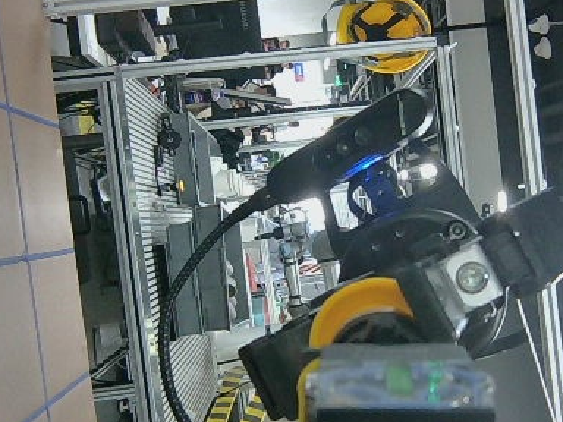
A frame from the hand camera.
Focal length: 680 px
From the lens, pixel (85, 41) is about one hundred eighty-eight centimetres away.
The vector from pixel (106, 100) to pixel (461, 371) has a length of one hundred ninety-one centimetres.
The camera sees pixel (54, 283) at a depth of one hundred twenty-three centimetres.
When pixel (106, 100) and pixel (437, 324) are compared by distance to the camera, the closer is pixel (437, 324).
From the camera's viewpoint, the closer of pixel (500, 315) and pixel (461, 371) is pixel (461, 371).
